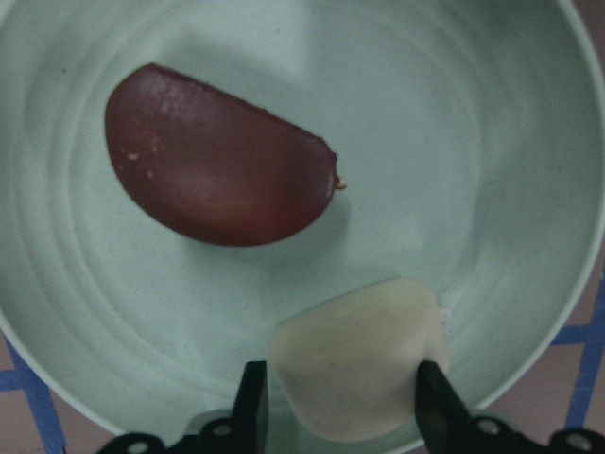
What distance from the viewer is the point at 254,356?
6.93 inches

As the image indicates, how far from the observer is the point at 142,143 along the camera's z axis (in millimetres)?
107

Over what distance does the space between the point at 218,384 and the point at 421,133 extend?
0.12 meters

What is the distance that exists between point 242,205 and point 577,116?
10.5 cm

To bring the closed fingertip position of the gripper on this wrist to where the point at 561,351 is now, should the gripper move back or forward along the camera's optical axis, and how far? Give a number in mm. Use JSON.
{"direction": "forward", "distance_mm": 32}

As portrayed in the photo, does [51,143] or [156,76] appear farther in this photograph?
[51,143]

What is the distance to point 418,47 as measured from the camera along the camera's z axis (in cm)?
13.9

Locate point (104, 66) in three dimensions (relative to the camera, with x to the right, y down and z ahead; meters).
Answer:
(-0.061, -0.048, 0.131)

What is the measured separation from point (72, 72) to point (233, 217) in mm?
67

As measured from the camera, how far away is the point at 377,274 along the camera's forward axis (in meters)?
0.17

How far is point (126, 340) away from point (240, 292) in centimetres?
4.6

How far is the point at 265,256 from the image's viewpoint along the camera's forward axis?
162 mm

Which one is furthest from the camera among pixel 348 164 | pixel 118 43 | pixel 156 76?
pixel 348 164

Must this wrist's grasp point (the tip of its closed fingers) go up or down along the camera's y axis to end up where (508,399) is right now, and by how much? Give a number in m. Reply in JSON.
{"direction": "down", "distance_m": 0.021}

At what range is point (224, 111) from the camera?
110 millimetres

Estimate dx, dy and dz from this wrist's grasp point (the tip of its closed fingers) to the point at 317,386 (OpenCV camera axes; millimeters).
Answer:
(-8, -7, -19)

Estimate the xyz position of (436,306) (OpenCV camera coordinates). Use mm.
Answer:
(45, 28, 153)

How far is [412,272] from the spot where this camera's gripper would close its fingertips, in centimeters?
5.0

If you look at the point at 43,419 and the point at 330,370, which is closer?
the point at 330,370

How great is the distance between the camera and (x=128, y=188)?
112 mm

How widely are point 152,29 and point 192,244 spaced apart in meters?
0.07

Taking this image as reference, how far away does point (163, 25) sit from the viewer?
0.426 ft

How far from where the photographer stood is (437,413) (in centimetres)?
13.2

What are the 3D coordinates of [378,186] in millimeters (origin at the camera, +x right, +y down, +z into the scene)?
(26, -14, 156)

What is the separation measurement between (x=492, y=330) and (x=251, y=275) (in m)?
0.09

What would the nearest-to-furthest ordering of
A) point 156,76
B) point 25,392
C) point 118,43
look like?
1. point 156,76
2. point 118,43
3. point 25,392

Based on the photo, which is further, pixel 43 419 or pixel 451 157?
pixel 43 419
